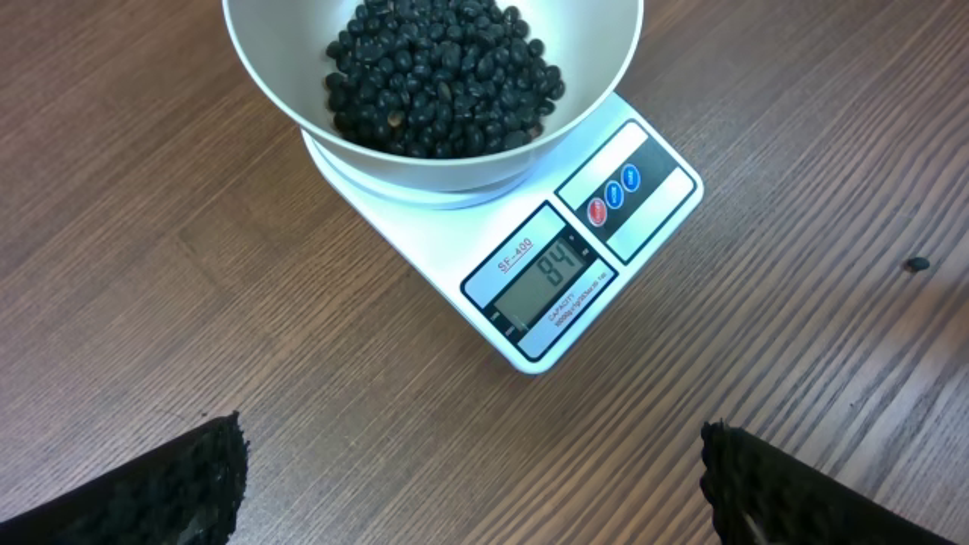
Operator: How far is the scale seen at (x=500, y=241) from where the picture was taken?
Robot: 0.255 m
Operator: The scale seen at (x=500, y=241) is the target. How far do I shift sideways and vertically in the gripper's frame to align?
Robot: right 0.008 m, down 0.025 m
